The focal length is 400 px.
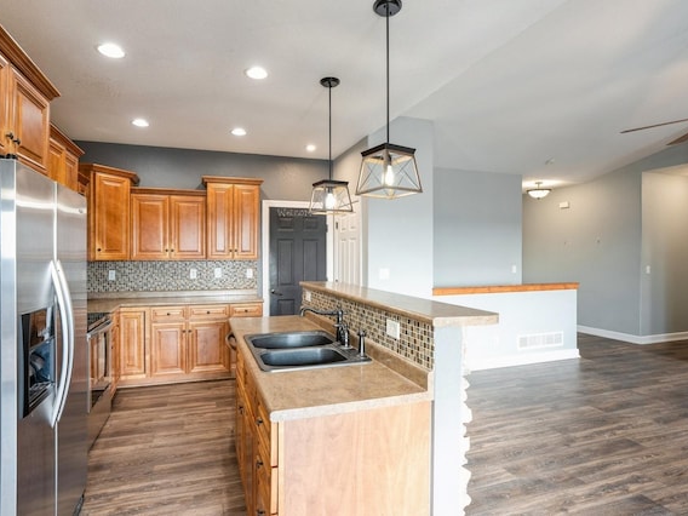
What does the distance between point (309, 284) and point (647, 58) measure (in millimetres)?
3856

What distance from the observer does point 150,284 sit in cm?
474

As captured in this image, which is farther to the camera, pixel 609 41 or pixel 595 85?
pixel 595 85

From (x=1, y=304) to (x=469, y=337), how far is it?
4.60 meters

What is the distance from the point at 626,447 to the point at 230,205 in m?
4.33

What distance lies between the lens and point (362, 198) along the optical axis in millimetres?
4352

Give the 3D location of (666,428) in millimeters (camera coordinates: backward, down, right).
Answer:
(-3375, 1403, 2656)

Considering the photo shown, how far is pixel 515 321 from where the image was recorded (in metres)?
5.21

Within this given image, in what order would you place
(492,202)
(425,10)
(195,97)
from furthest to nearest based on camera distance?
(492,202), (195,97), (425,10)

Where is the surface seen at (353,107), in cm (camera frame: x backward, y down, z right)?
(-355, -134, 8)

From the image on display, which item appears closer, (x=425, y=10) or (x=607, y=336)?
(x=425, y=10)

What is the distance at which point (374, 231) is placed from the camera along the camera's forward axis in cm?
419

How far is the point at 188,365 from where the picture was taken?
4.34m

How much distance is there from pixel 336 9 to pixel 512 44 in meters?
1.88

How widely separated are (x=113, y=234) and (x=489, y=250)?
5.41 m

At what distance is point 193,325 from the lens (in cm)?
434

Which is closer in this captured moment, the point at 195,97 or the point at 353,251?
the point at 195,97

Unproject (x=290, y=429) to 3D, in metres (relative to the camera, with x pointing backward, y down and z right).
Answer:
(-1.42, 0.61, -0.19)

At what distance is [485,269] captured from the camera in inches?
258

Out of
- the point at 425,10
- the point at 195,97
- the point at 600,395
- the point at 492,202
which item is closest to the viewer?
the point at 425,10

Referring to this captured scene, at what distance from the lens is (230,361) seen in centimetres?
447

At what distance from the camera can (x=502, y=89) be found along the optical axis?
4.07 m

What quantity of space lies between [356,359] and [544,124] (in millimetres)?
4421
